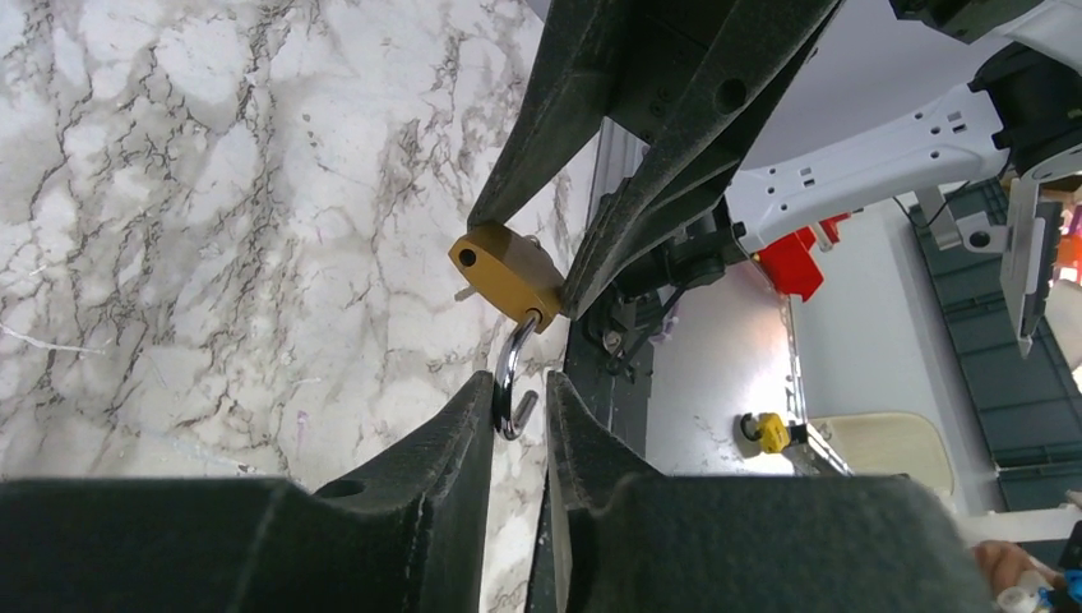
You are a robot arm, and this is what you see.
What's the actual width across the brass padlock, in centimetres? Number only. 3.6
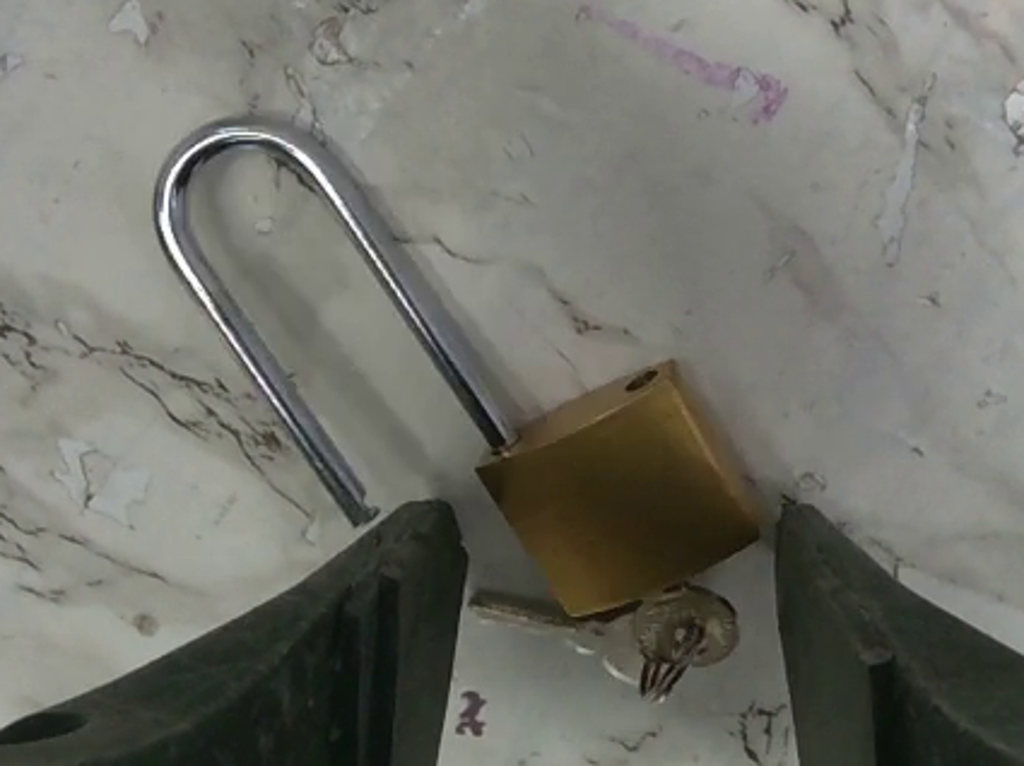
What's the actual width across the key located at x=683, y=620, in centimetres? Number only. 1.5
